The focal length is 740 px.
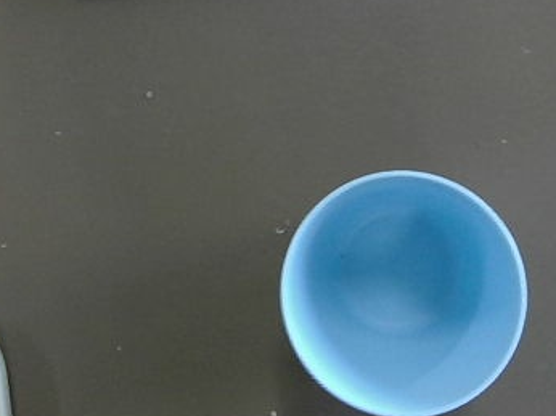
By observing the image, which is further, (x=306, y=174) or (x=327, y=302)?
(x=306, y=174)

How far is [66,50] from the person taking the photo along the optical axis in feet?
1.107

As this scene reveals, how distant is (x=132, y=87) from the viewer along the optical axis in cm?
33.3

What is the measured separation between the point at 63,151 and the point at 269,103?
95mm

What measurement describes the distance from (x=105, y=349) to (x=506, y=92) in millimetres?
207

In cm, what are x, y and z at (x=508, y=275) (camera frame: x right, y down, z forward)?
(7.5, 2.2, 24.1)

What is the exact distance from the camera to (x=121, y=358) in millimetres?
334

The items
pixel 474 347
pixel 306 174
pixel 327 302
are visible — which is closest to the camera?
pixel 474 347

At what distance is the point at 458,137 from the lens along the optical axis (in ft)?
1.029

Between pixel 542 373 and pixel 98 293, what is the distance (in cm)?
19.3

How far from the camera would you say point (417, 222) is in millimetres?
312

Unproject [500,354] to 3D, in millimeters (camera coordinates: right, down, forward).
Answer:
(70, 46, 234)

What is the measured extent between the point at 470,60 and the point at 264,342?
0.151 meters

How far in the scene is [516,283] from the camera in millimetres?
232

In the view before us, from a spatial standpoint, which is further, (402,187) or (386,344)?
(386,344)

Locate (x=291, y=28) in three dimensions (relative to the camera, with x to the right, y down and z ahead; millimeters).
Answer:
(6, -79, 323)

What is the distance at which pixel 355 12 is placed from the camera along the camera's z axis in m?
0.319

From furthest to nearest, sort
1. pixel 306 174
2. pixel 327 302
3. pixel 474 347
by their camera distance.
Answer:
1. pixel 306 174
2. pixel 327 302
3. pixel 474 347

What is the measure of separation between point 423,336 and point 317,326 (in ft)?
0.189

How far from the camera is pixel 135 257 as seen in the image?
333mm

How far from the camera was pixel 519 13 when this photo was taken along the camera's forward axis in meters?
0.309

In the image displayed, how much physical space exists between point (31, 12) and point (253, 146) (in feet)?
0.394

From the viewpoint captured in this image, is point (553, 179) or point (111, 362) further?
point (111, 362)
